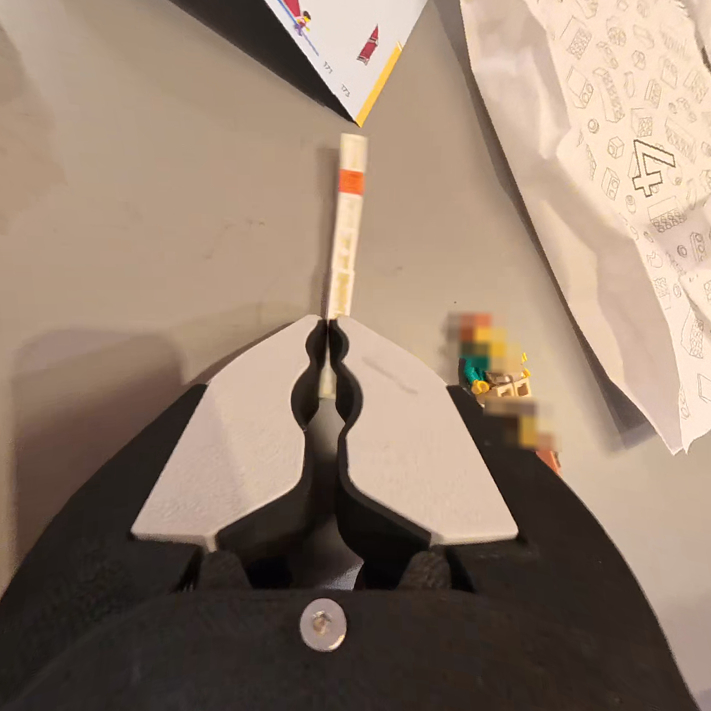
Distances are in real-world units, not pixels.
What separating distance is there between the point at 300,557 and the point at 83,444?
0.078 metres

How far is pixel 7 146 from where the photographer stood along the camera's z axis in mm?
124

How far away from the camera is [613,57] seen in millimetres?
226

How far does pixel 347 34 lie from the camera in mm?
164

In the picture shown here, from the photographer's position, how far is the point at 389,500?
0.231 ft

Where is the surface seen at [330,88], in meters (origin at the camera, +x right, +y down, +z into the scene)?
(-0.011, -0.109, 0.160)

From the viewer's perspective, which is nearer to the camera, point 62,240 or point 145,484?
point 145,484

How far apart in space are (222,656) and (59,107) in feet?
0.566

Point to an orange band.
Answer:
[352,183]

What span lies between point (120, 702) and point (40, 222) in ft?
0.454

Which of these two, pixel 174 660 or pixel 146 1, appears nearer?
pixel 174 660

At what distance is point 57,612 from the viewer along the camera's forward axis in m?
0.053

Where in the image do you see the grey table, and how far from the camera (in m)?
(112, 230), 0.131 m

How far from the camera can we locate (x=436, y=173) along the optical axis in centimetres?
18.4

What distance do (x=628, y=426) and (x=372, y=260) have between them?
14.2cm

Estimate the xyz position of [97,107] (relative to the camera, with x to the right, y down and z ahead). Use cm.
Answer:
(-9.3, -8.9, 13.6)

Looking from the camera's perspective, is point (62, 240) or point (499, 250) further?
point (499, 250)

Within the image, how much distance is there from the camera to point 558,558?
6.4cm

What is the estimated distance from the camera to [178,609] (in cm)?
5.1
